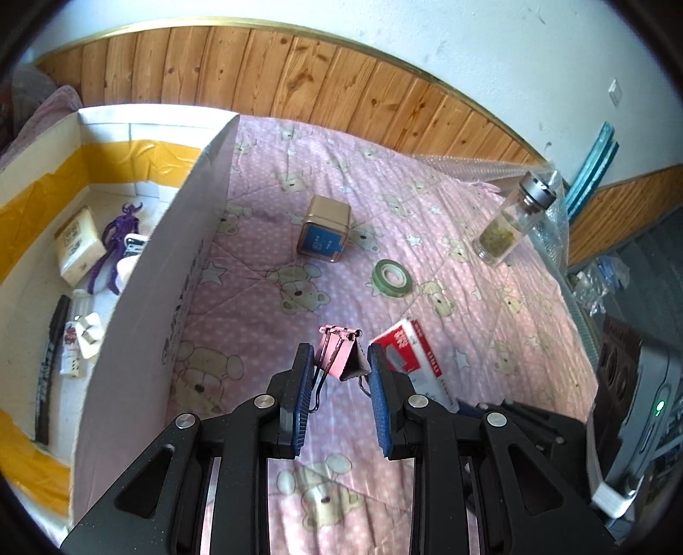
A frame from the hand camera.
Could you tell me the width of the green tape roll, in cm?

4.8 centimeters

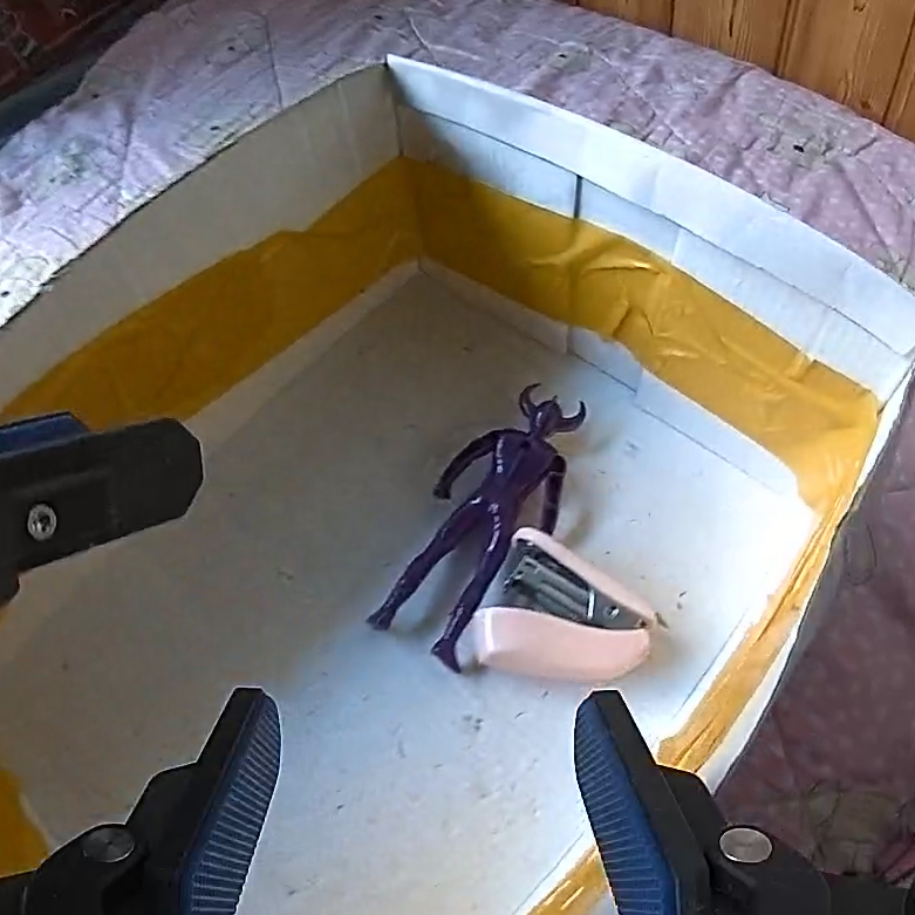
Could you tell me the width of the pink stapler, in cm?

5.5 centimeters

